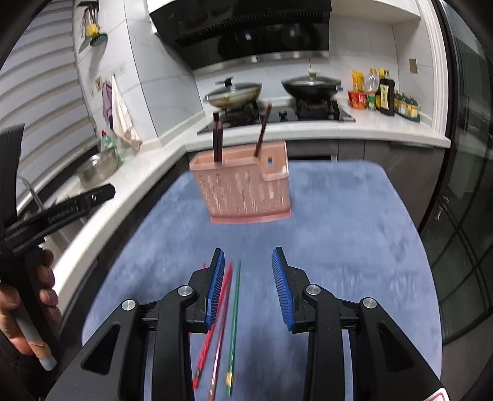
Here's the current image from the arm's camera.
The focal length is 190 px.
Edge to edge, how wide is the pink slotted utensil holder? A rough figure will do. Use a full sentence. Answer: The width of the pink slotted utensil holder is 180 mm.
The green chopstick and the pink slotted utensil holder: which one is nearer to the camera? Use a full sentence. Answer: Out of the green chopstick and the pink slotted utensil holder, closest to the camera is the green chopstick.
